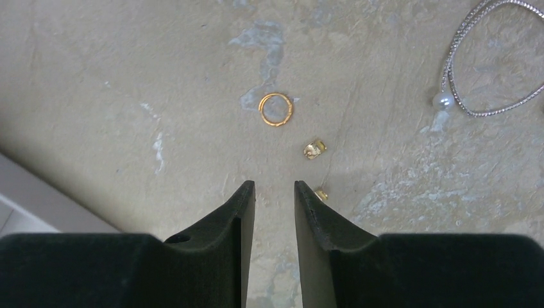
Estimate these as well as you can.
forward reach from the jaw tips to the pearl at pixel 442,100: 0.051 meters
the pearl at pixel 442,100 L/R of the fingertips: Right
